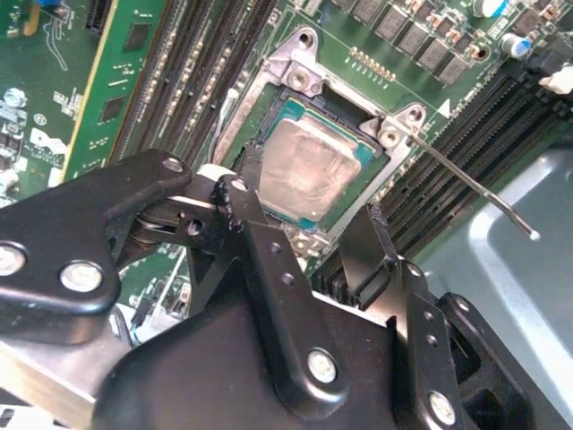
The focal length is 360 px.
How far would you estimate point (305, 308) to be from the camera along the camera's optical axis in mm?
72

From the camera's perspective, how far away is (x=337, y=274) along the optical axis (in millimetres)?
202

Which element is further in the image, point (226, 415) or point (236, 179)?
point (236, 179)

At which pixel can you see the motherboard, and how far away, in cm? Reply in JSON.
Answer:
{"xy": [54, 117], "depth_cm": 15.5}

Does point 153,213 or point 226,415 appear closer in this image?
point 226,415

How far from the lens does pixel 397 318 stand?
0.303 feet

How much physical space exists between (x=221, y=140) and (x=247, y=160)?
1.31 inches

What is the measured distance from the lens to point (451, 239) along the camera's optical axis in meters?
0.188

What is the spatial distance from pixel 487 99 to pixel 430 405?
0.125 metres

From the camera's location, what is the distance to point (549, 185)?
0.519ft

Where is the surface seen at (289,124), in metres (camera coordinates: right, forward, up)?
(0.002, 0.148, 0.037)

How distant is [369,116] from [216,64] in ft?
0.218

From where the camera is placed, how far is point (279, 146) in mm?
154

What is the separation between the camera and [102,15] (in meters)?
0.124

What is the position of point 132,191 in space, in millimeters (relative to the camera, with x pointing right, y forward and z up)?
(-36, 83, 5)

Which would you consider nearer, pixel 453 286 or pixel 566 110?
pixel 566 110

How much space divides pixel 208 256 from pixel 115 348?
0.158 ft

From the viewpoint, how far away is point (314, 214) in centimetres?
17.4
